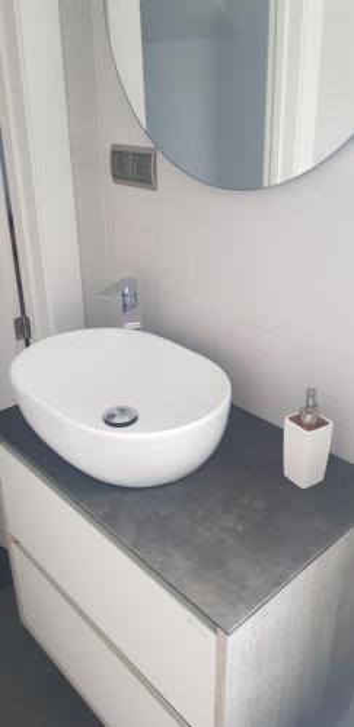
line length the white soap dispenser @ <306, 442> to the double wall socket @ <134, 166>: 0.73 m
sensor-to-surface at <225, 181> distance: 1.80 m
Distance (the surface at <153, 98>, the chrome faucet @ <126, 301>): 0.43 m
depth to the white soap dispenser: 1.68 m
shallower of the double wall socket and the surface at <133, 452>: the surface at <133, 452>
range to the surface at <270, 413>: 1.92 m
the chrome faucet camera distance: 2.01 m
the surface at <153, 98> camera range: 1.89 m
